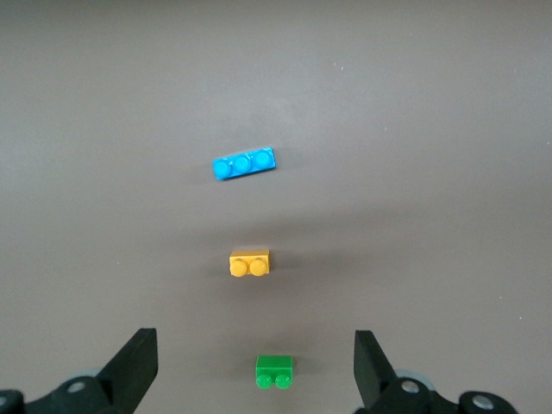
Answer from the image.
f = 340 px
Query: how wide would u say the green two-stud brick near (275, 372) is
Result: 6 centimeters
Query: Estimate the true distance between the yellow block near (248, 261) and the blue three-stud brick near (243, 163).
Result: ~16 centimeters
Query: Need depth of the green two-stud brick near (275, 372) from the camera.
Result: The camera is 57 centimeters from the green two-stud brick near (275, 372).
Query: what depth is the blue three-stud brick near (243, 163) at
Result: 51 centimeters.
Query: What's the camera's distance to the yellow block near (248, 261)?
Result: About 54 centimeters from the camera.
